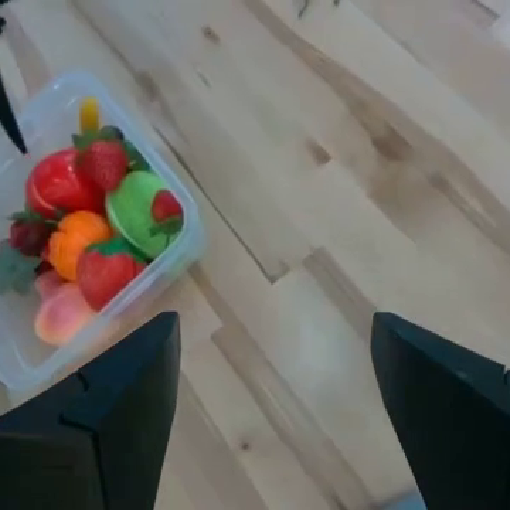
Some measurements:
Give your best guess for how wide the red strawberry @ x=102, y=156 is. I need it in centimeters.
3.1cm.

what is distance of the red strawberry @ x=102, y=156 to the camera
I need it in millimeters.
308mm.

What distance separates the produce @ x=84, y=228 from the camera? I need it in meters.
0.313m.

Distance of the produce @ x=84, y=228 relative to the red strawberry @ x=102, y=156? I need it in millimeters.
50mm.

